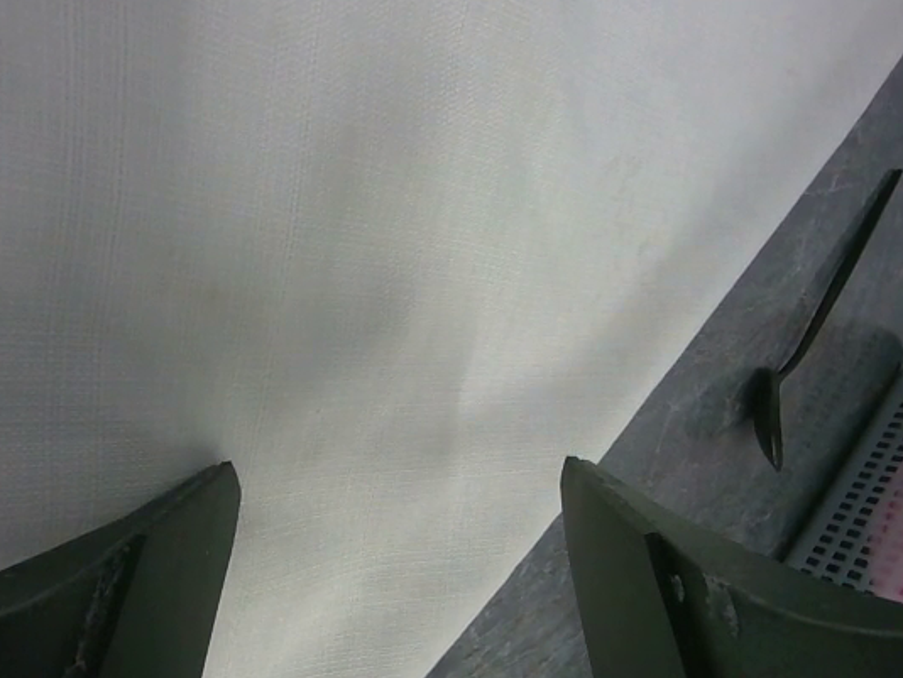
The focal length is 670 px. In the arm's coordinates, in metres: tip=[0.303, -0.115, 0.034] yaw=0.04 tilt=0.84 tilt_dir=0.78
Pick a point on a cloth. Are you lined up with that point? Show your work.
Cloth: at (369, 246)
Going straight down, the gripper lands at: (328, 441)
Offset right in the picture: about 0.013 m
Offset up in the picture: about 0.048 m
Picture right, in the arm's axes = (cos(yaw), sin(yaw)) = (cos(0.04), sin(0.04)) = (0.999, 0.040)
Picture up, in the arm's axes = (-sin(yaw), cos(yaw)) = (-0.040, 0.999)
Move = offset right * picture right + offset up * picture up = 0.013 * (0.999, 0.040) + 0.048 * (-0.040, 0.999) = (0.011, 0.048) m
Target = tip + move = (0.303, -0.115) + (0.011, 0.048) = (0.314, -0.067) m
Length of the move = sqrt(0.011^2 + 0.048^2) = 0.049 m
Lined up (within 0.02 m)? 0.049 >= 0.02, so no
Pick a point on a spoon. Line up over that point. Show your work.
Spoon: at (768, 381)
Going straight down, the gripper lands at: (328, 441)
Offset right in the picture: about 0.273 m
Offset up in the picture: about -0.044 m (measured in the arm's xy plane; from this camera angle, the point appears above the landing spot)
Picture right, in the arm's axes = (cos(yaw), sin(yaw)) = (cos(0.04), sin(0.04)) = (0.999, 0.040)
Picture up, in the arm's axes = (-sin(yaw), cos(yaw)) = (-0.040, 0.999)
Move = offset right * picture right + offset up * picture up = 0.273 * (0.999, 0.040) + (-0.044) * (-0.040, 0.999) = (0.274, -0.033) m
Target = tip + move = (0.303, -0.115) + (0.274, -0.033) = (0.577, -0.148) m
Length of the move = sqrt(0.274^2 + (-0.033)^2) = 0.276 m
Lined up to begin with (within 0.02 m)? 0.276 >= 0.02, so no
